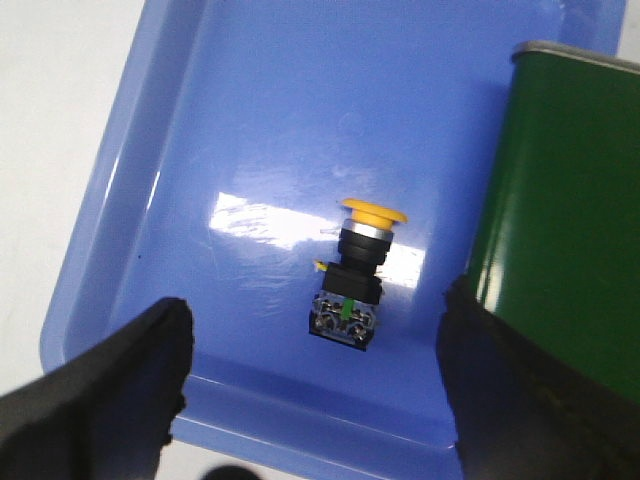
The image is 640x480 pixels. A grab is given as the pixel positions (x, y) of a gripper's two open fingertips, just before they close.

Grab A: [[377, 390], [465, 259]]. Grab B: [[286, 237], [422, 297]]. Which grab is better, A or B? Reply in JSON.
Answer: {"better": "B", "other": "misses"}

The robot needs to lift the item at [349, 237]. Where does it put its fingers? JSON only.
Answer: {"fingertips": [[300, 258], [399, 286]]}

